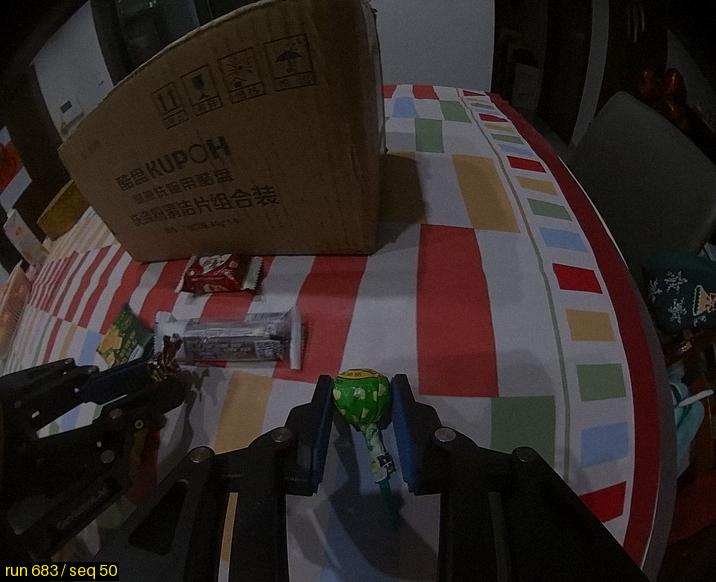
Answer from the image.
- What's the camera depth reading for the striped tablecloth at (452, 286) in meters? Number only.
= 0.153
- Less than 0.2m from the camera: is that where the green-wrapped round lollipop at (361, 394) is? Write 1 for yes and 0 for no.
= 1
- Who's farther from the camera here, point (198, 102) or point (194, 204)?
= point (194, 204)
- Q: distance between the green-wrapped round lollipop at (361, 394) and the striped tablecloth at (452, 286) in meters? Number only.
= 0.085
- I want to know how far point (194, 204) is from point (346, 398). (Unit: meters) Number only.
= 0.140
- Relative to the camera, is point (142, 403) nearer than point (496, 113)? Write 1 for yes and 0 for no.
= 1
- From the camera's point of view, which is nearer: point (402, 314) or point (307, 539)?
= point (307, 539)
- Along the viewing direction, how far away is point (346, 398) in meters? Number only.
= 0.103
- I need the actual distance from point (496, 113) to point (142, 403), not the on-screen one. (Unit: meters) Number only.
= 0.503
